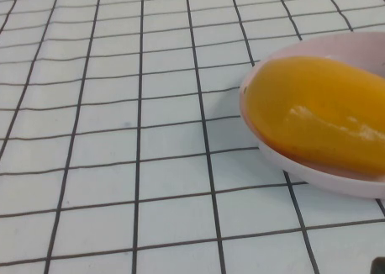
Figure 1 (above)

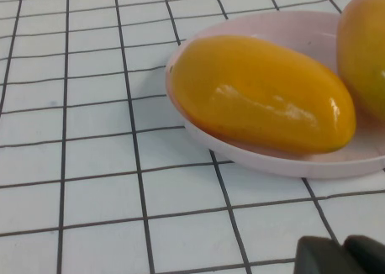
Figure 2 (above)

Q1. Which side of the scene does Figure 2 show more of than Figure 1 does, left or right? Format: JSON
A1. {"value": "right"}

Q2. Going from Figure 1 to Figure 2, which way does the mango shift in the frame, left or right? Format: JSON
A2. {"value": "left"}

